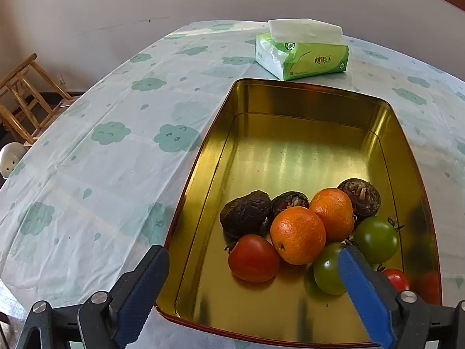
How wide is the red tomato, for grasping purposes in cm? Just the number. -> 3.5
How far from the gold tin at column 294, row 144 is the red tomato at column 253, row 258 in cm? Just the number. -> 14.2
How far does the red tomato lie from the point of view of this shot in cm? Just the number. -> 14.9
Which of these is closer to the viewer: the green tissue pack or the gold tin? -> gold tin
